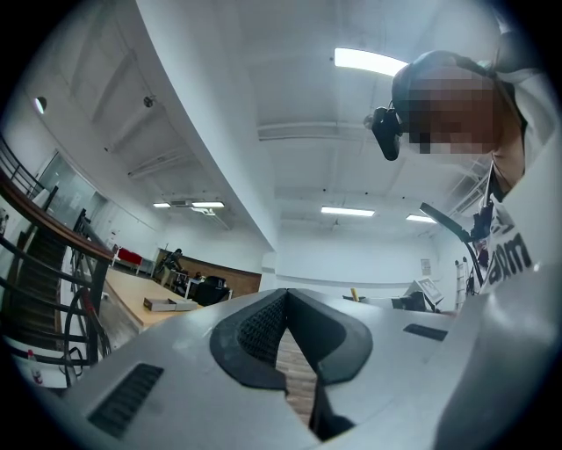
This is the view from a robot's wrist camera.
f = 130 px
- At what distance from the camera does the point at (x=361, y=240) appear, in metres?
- 3.959 m
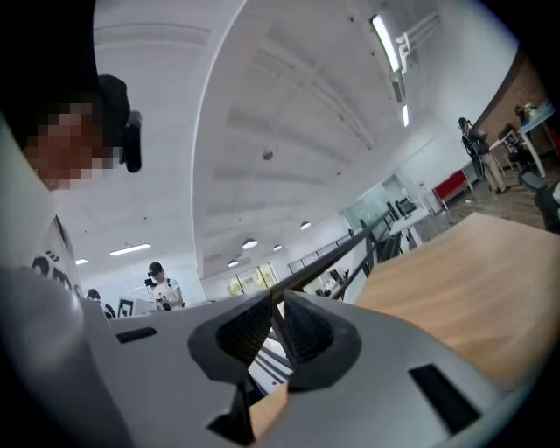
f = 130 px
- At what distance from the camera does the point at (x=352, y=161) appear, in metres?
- 5.026 m
